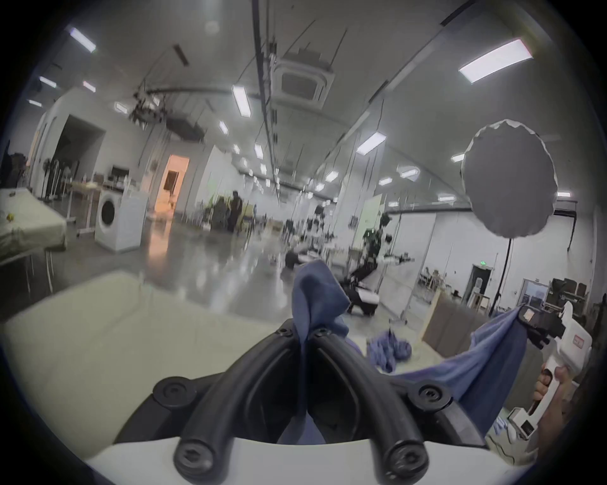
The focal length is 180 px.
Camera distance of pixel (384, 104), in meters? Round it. 4.1
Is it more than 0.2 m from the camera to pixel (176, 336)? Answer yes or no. yes
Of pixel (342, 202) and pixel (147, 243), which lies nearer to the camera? pixel (147, 243)
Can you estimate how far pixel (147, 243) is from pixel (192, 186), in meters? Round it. 4.6
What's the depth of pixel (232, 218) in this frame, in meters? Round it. 6.7
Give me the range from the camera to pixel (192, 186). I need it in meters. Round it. 6.1
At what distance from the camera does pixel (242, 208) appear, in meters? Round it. 6.9
